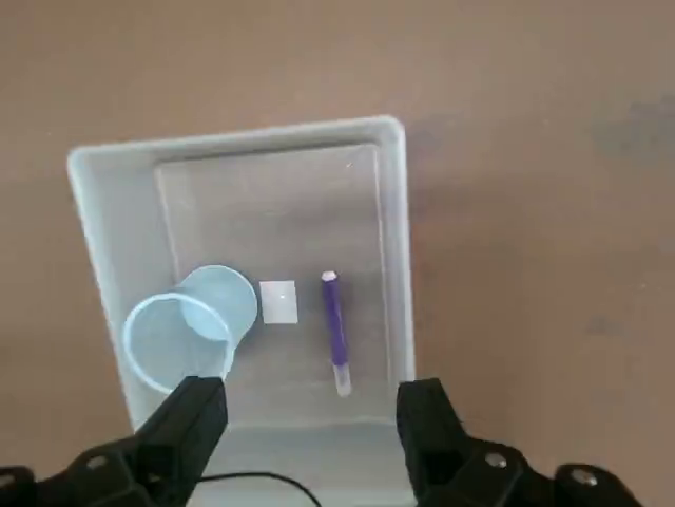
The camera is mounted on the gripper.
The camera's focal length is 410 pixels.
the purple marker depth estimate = 40.4 cm
